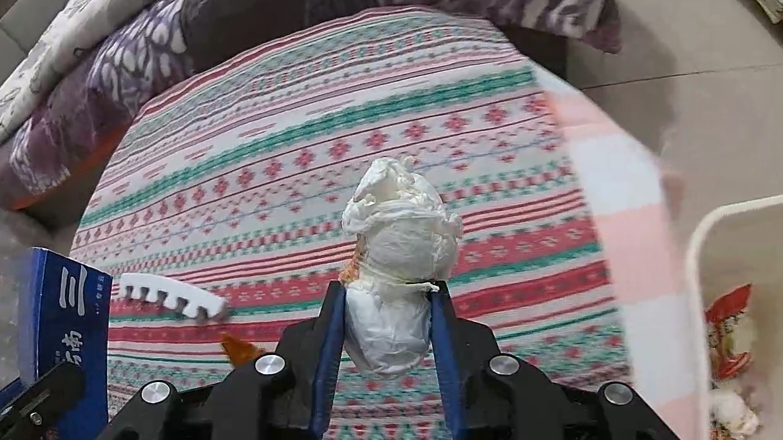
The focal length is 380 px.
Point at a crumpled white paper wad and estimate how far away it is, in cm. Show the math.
Pixel: (399, 265)
Edge pixels: (347, 265), (452, 269)
Span in pixels = √((452 − 347)² + (269 − 265)²) = 105 px
True span ≈ 3.3 cm
Distance = focal length × true span ÷ span in pixels = 380 × 3.3 ÷ 105 = 11.9 cm
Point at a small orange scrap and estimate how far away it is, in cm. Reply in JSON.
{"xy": [239, 346], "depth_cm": 22.0}
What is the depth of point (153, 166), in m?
0.366
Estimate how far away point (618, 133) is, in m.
0.225
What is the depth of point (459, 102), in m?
0.273
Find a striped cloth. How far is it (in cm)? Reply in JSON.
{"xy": [279, 167], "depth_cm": 29.4}
